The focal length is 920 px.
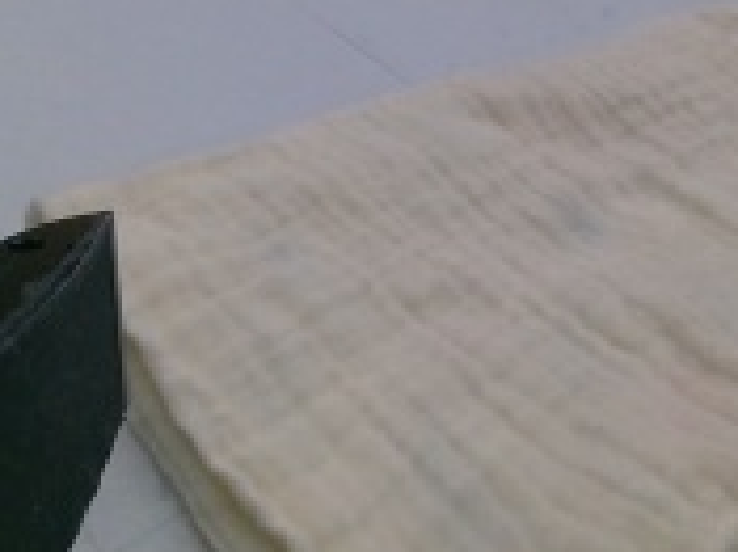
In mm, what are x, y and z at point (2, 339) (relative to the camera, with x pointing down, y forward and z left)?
(5, 72, 29)

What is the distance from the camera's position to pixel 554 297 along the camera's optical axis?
0.226 m

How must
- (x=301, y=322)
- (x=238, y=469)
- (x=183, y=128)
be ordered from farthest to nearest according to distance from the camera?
(x=183, y=128), (x=301, y=322), (x=238, y=469)

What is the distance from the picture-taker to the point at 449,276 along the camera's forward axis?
22.2 centimetres

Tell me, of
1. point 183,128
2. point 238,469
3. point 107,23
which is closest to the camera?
point 238,469

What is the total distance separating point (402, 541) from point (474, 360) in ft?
0.165

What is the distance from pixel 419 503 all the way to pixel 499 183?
0.110m

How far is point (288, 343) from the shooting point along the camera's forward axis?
192 millimetres

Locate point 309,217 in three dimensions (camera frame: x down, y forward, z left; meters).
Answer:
(-0.014, 0.220, 0.014)

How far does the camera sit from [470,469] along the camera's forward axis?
181 mm

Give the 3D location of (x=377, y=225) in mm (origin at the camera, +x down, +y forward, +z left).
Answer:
(-13, 227, -2)

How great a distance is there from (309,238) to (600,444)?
7.9 centimetres

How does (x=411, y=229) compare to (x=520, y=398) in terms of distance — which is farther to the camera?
(x=411, y=229)

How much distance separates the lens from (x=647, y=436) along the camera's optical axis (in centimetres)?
19.8

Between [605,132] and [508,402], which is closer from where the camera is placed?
[508,402]

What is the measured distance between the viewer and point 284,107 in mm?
266

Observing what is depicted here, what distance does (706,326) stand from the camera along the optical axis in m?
0.228

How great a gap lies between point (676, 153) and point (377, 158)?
0.343ft

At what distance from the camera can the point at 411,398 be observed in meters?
0.192

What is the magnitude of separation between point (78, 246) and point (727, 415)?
0.162 m

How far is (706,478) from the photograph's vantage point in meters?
0.192

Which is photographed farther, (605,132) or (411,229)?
(605,132)

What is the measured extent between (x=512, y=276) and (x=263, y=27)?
0.130 meters
